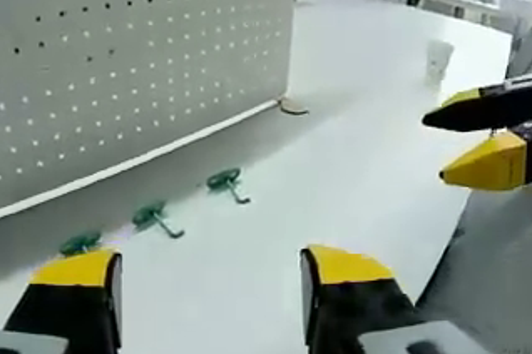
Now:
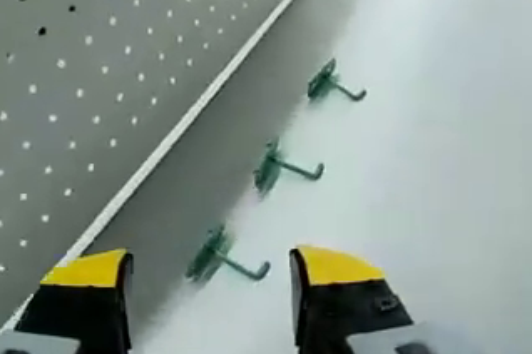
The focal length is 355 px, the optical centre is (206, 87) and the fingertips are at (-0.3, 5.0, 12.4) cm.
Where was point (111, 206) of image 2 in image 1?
[38, 197]
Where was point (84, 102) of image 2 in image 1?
[53, 122]
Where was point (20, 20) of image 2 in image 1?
[33, 57]
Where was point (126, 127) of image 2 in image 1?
[75, 151]
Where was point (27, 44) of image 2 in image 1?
[30, 72]
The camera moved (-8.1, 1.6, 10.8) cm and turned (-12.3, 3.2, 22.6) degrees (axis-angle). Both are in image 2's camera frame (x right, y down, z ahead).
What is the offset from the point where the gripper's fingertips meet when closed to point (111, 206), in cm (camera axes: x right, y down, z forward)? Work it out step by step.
Match in image 1: (38, 197)
Lens distortion: too large to triangulate
Depth by eye ≈ 26.6 cm
Right of the camera ≈ -7.7 cm
Down from the camera ≈ 9.5 cm
From the fingertips = (right, down, depth) − fingertips = (-7.7, 9.5, 26.6) − (-0.3, 5.0, 12.4) = (-7.4, 4.5, 14.2) cm
Between the fingers? no
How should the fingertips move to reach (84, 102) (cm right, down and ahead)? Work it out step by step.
Match in image 1: (53, 122)
Lens distortion: too large to triangulate
Depth by eye ≈ 23.3 cm
Right of the camera ≈ -8.4 cm
Down from the camera ≈ 1.0 cm
From the fingertips = (right, down, depth) − fingertips = (-8.4, 1.0, 23.3) − (-0.3, 5.0, 12.4) = (-8.1, -4.0, 10.9) cm
Between the fingers? no
